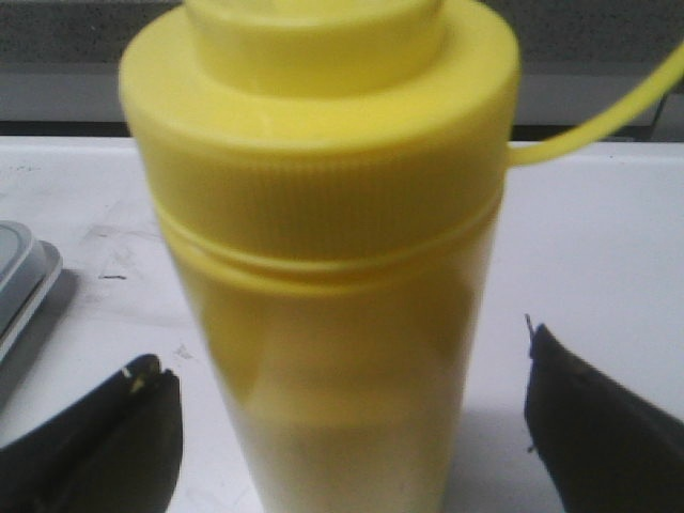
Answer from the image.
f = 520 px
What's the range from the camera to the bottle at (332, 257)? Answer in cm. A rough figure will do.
8

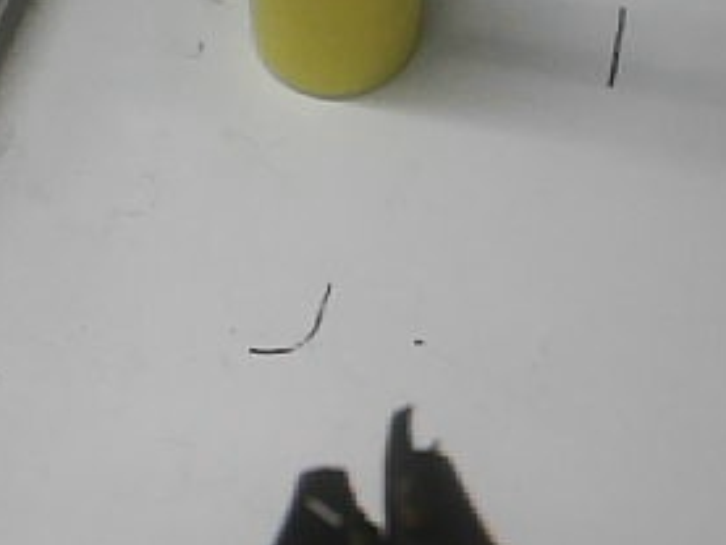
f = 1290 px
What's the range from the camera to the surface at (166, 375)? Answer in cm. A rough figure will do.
42

